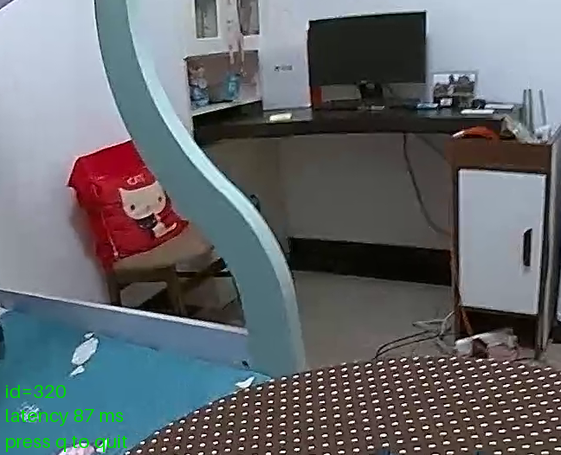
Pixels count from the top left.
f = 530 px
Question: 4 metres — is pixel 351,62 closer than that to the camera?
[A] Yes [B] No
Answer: A

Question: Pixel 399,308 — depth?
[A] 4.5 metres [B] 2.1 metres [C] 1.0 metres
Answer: B

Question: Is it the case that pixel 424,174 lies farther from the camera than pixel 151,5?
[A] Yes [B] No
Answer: A

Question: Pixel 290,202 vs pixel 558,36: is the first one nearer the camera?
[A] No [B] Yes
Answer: A

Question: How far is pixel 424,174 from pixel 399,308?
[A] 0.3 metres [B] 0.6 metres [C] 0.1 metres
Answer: B

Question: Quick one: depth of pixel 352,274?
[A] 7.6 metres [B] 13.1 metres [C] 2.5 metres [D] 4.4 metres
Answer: C

